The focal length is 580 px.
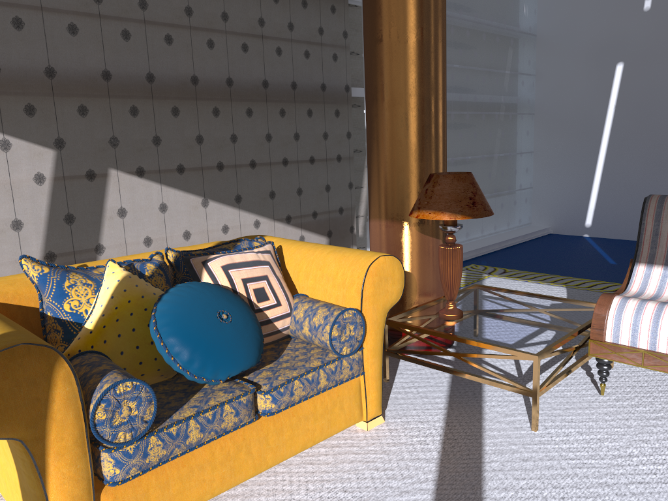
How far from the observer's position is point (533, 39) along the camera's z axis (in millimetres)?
7566

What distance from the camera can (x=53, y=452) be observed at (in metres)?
1.69

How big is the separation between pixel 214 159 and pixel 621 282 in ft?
12.2

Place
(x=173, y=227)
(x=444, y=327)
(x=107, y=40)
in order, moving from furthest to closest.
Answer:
(x=444, y=327) → (x=173, y=227) → (x=107, y=40)

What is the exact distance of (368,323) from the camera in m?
2.61

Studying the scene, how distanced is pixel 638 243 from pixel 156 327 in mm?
2561

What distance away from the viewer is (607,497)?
84.5 inches

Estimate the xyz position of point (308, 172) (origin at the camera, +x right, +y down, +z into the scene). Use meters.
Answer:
(-0.34, -0.75, 5.16)

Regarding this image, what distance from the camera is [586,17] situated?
7.14 meters

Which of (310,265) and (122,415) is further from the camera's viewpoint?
(310,265)

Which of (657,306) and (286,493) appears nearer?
(286,493)

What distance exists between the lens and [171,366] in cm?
231

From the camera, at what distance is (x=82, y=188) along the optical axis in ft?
12.3

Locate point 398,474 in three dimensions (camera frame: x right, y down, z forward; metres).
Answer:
(0.21, 0.88, 2.35)

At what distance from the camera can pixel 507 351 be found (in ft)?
8.76

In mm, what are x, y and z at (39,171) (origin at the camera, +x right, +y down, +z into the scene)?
(-1885, -520, 3552)

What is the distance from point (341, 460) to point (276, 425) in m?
0.35

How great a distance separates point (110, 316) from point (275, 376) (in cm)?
68

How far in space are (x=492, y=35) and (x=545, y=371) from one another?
4.84m

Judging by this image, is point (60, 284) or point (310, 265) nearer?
point (60, 284)

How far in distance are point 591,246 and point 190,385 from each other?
19.4ft

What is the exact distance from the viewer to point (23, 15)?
3.40 m

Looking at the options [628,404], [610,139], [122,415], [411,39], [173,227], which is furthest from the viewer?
[610,139]
